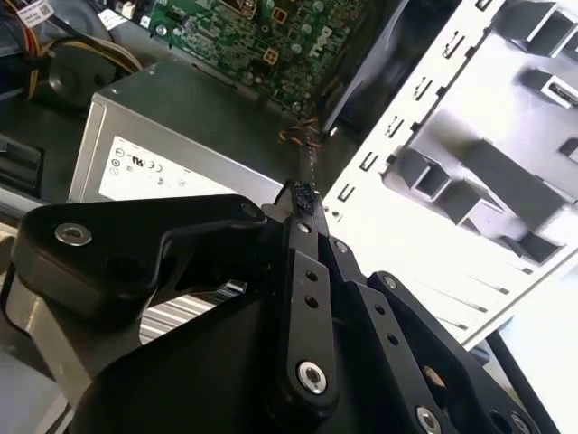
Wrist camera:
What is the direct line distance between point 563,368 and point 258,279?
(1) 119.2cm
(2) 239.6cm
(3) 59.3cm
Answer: 2
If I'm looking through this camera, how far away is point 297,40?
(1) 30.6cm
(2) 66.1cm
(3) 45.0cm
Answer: 1
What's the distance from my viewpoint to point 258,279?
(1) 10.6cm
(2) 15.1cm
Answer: 1
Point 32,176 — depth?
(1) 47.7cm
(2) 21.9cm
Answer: 2
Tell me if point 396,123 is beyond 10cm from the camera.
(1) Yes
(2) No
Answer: 1
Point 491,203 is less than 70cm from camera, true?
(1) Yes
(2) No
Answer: 1
